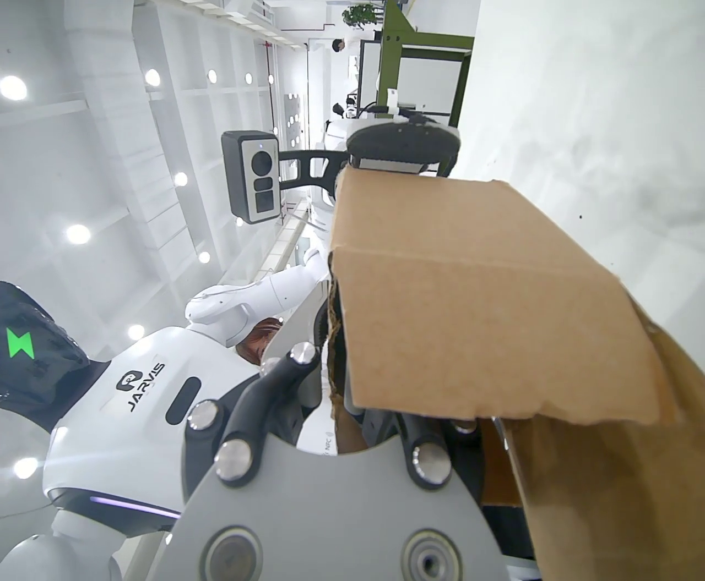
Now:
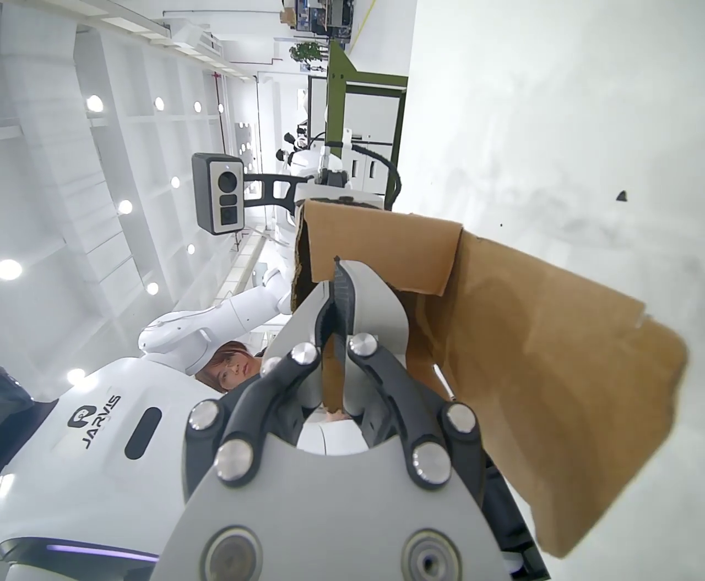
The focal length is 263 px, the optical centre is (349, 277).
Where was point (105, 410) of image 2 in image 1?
[150, 376]
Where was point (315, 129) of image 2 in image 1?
[365, 98]
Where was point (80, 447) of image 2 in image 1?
[126, 409]
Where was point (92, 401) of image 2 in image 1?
[139, 367]
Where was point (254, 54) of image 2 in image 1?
[306, 20]
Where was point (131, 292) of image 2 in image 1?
[186, 259]
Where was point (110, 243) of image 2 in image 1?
[168, 213]
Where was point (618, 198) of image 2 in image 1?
out of view
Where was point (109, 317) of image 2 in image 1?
[166, 281]
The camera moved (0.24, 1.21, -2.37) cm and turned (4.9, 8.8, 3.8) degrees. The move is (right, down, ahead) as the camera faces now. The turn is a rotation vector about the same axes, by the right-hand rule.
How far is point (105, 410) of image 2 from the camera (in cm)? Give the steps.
In image 1: (150, 376)
Lens distortion: too large to triangulate
Estimated depth ~ 31.2 cm
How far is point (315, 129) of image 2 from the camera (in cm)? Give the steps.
In image 1: (365, 98)
Lens distortion: small
Without the rotation = (365, 98) rotated by (-4.9, -8.8, -3.8) degrees = (314, 129)
Shift in x = 314 - 315 = -1 px, too small to triangulate
Estimated depth ~ 150.1 cm
